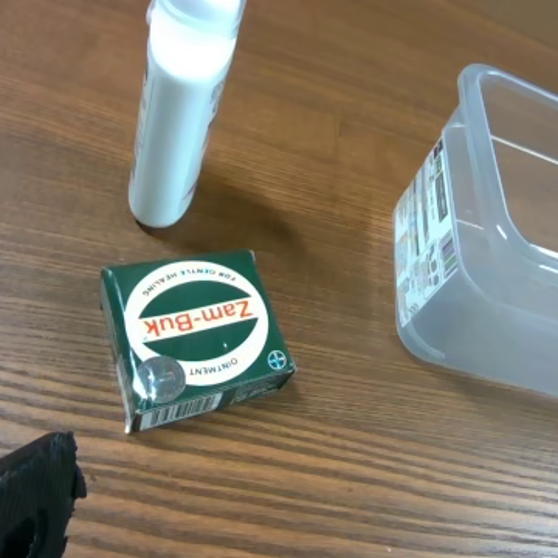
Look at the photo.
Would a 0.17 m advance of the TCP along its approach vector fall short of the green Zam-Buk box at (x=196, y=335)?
Nope.
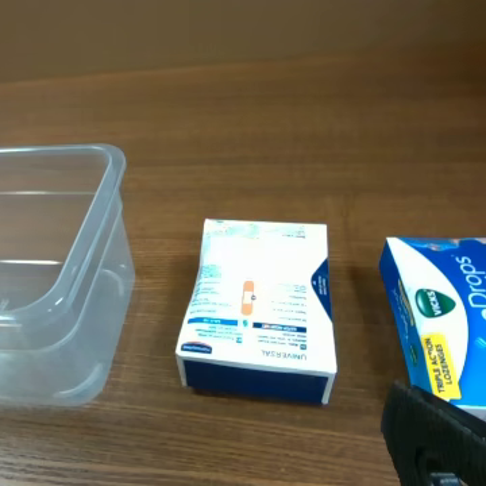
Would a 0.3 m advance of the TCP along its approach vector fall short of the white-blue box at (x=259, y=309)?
Nope.
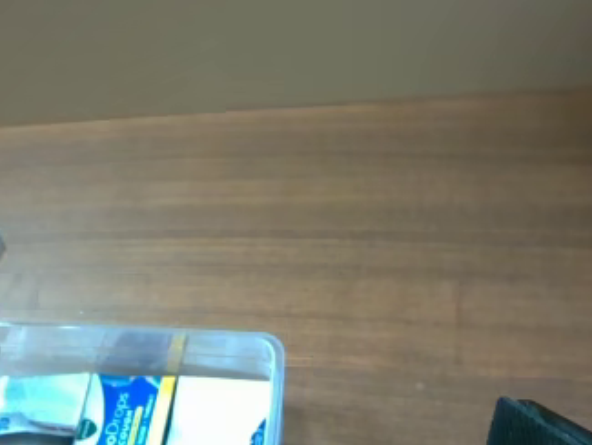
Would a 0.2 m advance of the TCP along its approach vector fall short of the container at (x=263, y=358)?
Yep.
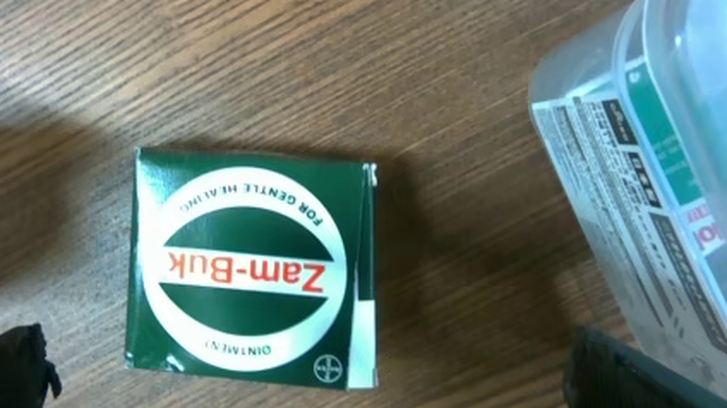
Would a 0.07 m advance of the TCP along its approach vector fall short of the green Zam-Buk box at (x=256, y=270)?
Nope.
